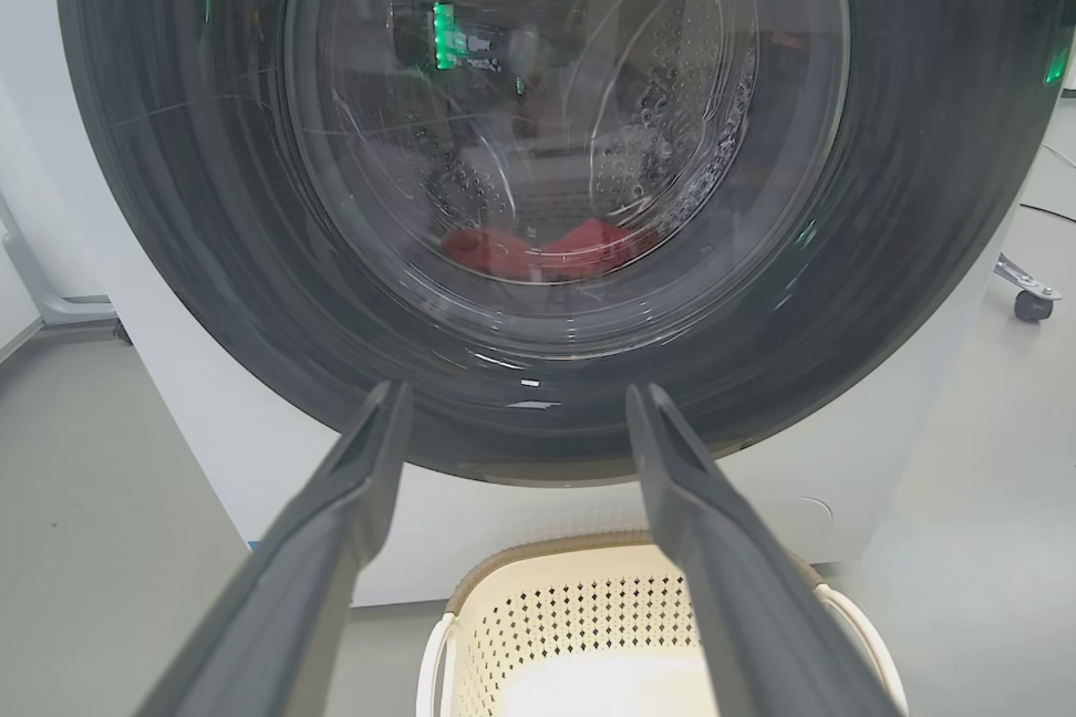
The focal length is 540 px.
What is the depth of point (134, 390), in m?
0.877
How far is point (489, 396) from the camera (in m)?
0.332
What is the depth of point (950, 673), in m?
0.436
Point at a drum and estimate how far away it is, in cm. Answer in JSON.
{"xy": [693, 64], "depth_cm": 30.7}
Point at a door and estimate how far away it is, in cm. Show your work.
Pixel: (184, 253)
Opposite edges: (117, 203), (1013, 203)
Apparent size = 1013 − 117 = 896 px
Actual size ≈ 44.7 cm
Distance = focal length × actual size ÷ apparent size = 540 × 44.7 ÷ 896 = 26.9 cm
